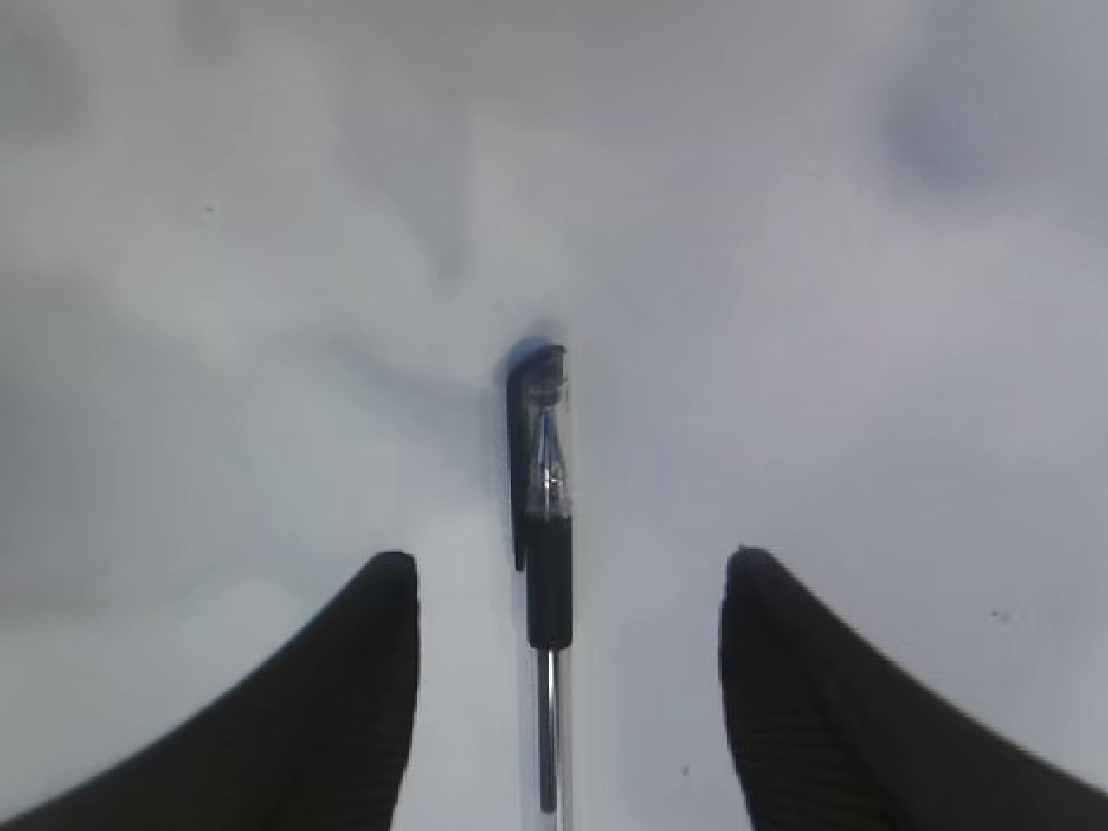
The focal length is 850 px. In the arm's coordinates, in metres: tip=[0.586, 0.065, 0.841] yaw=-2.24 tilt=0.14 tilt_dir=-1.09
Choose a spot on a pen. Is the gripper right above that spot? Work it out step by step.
Pen: pixel (537, 381)
Spot straight below the gripper: (550, 469)
Error right in the picture ≈ -0.003 m
Error up in the picture ≈ 0.019 m
Picture right, in the arm's axes = (cos(yaw), sin(yaw)) = (cos(-2.24), sin(-2.24)) = (-0.620, -0.784)
Picture up, in the arm's axes = (-sin(yaw), cos(yaw)) = (0.784, -0.620)
Move = error right × picture right + error up × picture up = -0.003 × (-0.620, -0.784) + 0.019 × (0.784, -0.620) = (0.017, -0.009) m
Target = tip + move = (0.586, 0.065) + (0.017, -0.009) = (0.603, 0.056) m
Length of the move = √(0.017² + (-0.009)²) = 0.019 m
Lined up (within 0.02 m)? 0.019 < 0.02, so yes
